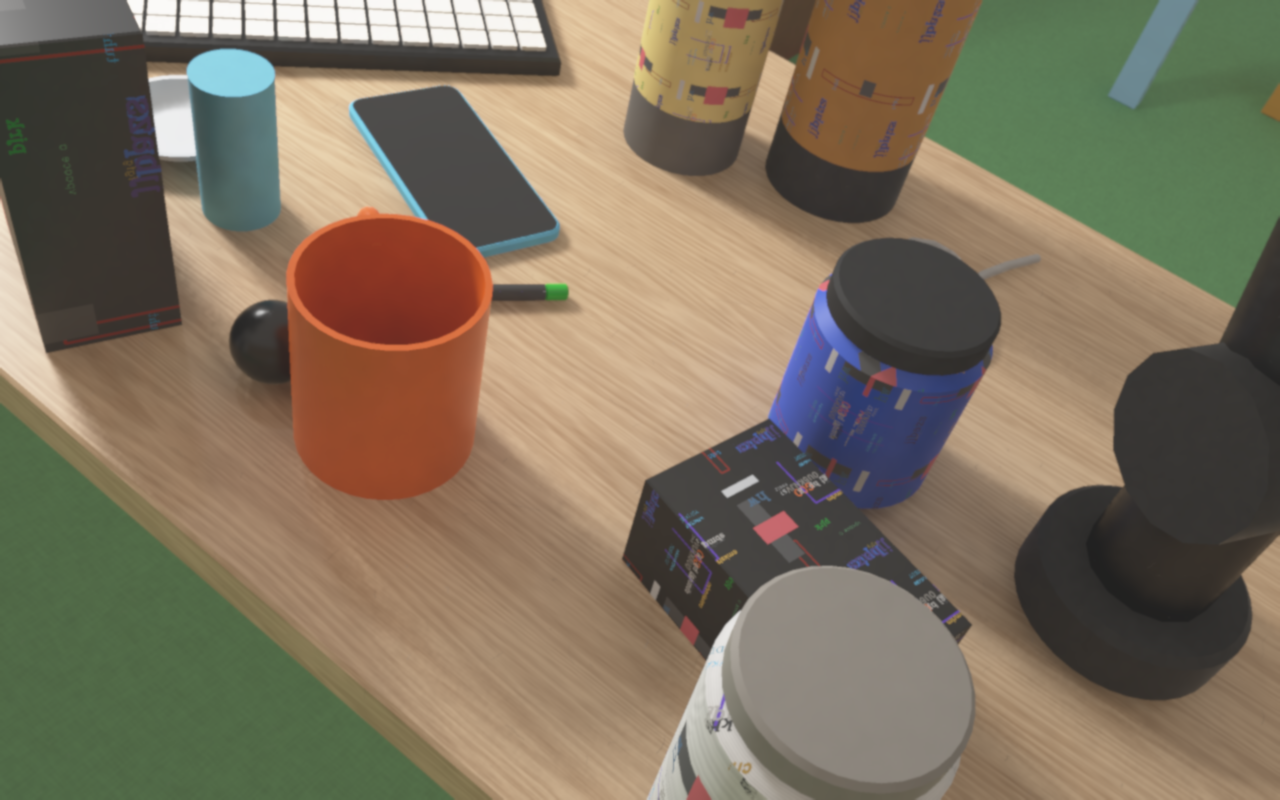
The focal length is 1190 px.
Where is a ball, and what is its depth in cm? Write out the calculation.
Pixel: (262, 342)
Edge pixels: (257, 302), (261, 382)
Span in pixels = √((261 - 257)² + (382 - 302)²) = 80 px
Physical span ≈ 3.7 cm
Depth = focal length × physical span / span in pixels = 1190 × 3.7 / 80 = 55.0 cm
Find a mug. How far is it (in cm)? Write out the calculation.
Pixel: (379, 391)
Edge pixels: (363, 497), (398, 214)
Span in pixels = √((398 - 363)² + (497 - 214)²) = 285 px
Physical span ≈ 12.6 cm
Depth = focal length × physical span / span in pixels = 1190 × 12.6 / 285 = 52.6 cm
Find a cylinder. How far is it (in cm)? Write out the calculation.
Pixel: (235, 138)
Edge pixels: (229, 49), (239, 231)
Span in pixels = √((239 - 229)² + (231 - 49)²) = 182 px
Physical span ≈ 9.4 cm
Depth = focal length × physical span / span in pixels = 1190 × 9.4 / 182 = 61.5 cm
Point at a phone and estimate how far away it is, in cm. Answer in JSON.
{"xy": [453, 168], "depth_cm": 68.9}
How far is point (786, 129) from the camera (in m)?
0.72
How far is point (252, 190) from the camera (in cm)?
61.7
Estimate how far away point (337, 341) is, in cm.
46.4
